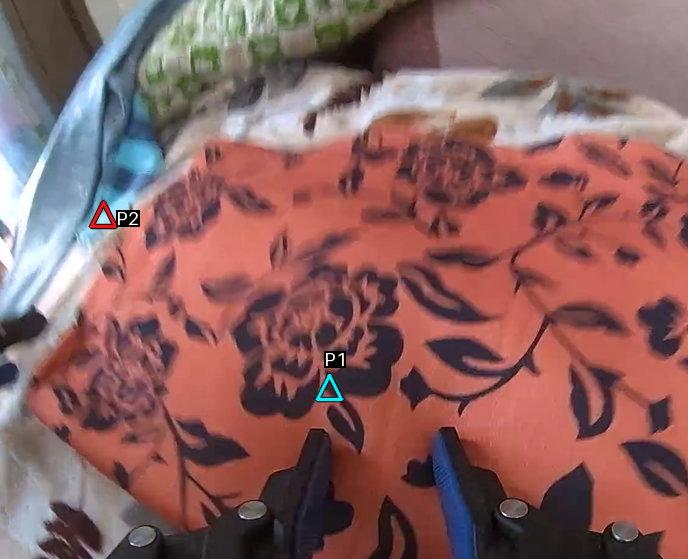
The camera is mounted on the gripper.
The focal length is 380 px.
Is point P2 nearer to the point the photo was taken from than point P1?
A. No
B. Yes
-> A
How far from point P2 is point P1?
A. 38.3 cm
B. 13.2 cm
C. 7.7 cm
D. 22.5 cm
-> A
